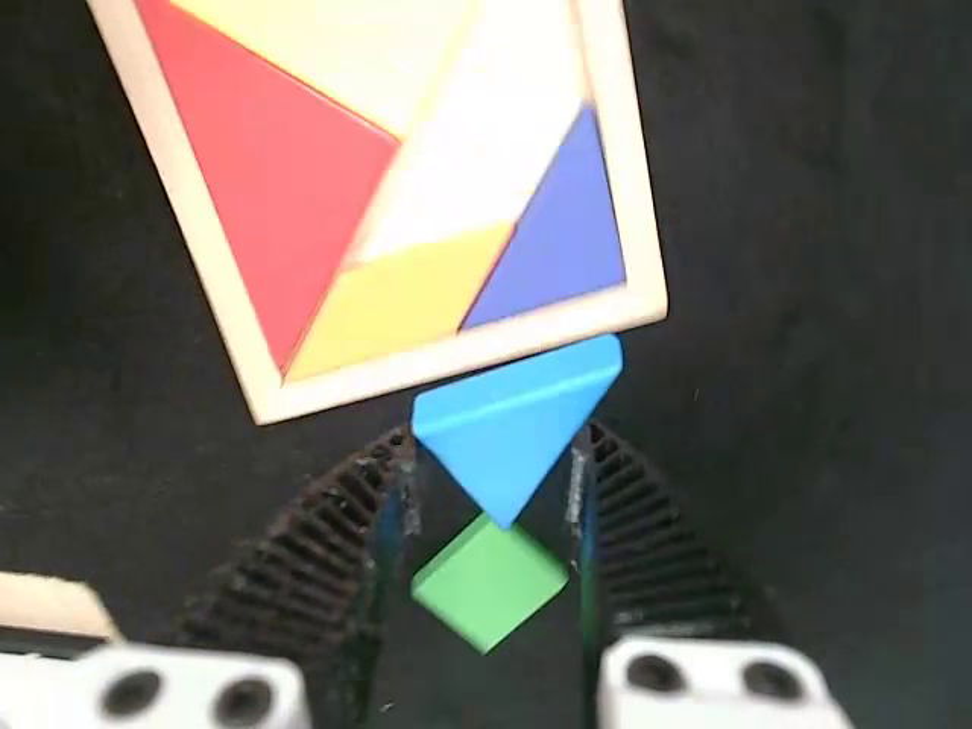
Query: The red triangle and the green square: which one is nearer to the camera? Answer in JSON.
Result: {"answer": "red triangle"}
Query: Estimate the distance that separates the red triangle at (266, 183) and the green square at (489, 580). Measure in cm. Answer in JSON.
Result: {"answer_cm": 13.8}
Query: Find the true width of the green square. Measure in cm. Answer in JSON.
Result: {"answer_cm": 4.0}
